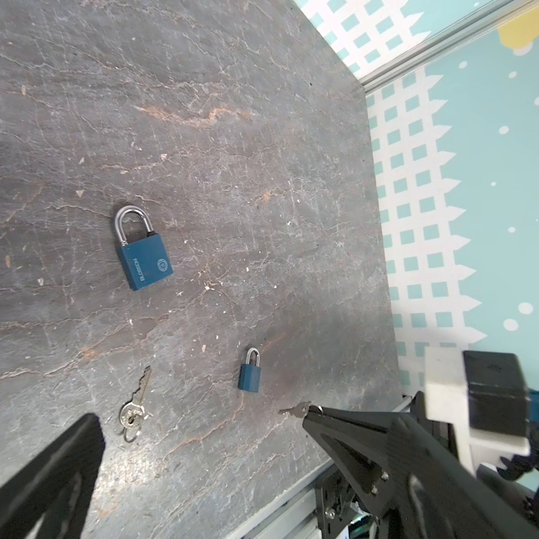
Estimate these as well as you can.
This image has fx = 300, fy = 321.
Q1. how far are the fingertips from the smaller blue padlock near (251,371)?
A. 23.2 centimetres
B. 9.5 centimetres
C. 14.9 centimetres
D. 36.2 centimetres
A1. A. 23.2 centimetres

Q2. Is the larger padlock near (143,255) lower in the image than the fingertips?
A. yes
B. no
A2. B. no

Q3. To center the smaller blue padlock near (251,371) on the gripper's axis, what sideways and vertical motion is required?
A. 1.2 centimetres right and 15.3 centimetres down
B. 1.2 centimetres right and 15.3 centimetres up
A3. A. 1.2 centimetres right and 15.3 centimetres down

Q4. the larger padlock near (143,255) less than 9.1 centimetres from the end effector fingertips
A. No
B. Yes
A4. A. No

